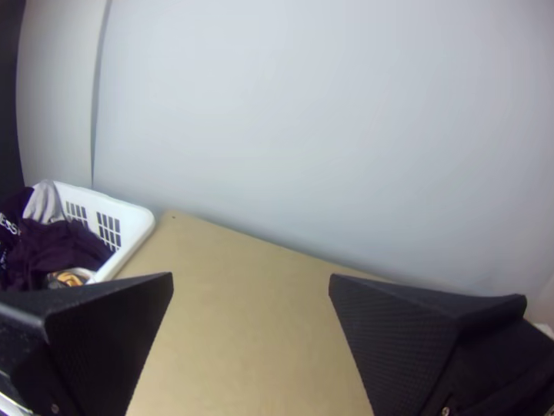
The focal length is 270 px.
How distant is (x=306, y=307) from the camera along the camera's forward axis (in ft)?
1.462

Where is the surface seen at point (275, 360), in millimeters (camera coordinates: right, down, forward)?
(3, 220, 341)

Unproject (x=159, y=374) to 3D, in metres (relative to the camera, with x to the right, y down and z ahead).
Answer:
(-0.145, 0.214, 0.267)

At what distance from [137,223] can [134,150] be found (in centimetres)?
27.9

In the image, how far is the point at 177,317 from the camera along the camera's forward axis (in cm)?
35.2

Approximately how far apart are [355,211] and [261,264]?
11.18 inches

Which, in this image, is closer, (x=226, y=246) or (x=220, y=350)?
(x=220, y=350)

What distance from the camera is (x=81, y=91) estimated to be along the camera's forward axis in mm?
596

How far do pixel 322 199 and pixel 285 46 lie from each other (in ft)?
1.202

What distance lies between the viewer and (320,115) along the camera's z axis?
0.553 meters

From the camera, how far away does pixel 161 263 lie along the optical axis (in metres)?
0.429

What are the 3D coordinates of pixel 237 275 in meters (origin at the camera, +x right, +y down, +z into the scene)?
(-0.070, 0.122, 0.465)

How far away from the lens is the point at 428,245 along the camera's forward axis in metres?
0.649

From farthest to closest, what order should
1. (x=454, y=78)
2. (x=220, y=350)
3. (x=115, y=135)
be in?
(x=115, y=135)
(x=454, y=78)
(x=220, y=350)

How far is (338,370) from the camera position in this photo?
0.348 metres

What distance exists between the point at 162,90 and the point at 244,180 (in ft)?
1.033

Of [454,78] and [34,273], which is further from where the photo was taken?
[454,78]

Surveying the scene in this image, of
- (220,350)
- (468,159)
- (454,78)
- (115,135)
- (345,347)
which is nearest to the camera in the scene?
(220,350)

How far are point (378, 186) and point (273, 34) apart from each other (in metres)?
0.420

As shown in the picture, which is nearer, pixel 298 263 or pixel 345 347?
pixel 345 347

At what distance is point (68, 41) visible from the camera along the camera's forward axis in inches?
20.31

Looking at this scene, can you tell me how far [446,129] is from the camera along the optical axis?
1.670 ft

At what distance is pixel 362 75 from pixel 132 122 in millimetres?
596
